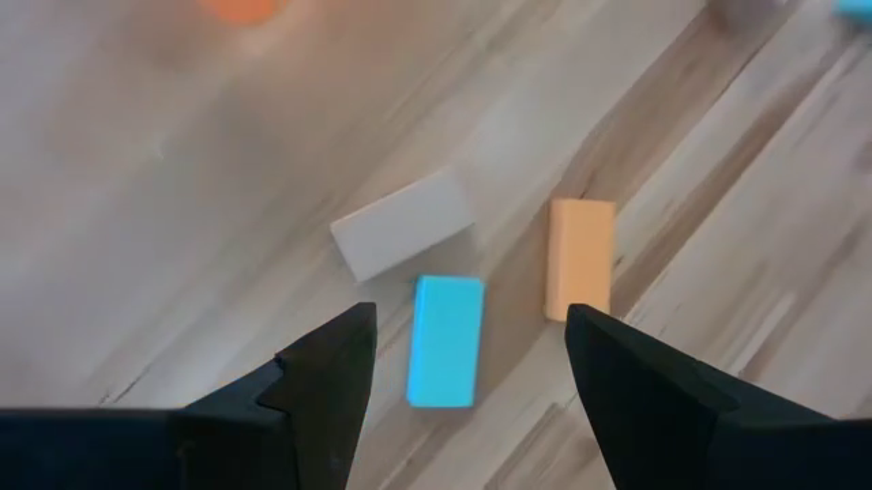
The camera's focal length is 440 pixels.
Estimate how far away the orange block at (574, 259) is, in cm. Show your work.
Real span ~ 3.1 cm
Edge pixels: (547, 258), (610, 262)
Span in pixels = sqrt((610 - 547)**2 + (262 - 258)**2) = 63 px
Depth = focal length * real span / span in pixels = 440 * 3.1 / 63 = 21.7 cm
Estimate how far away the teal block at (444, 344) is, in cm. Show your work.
Real span ~ 6.1 cm
Edge pixels: (439, 407), (451, 277)
Span in pixels = sqrt((451 - 439)**2 + (407 - 277)**2) = 131 px
Depth = focal length * real span / span in pixels = 440 * 6.1 / 131 = 20.5 cm
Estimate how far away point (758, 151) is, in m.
0.260
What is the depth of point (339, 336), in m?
0.084
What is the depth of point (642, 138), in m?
0.239
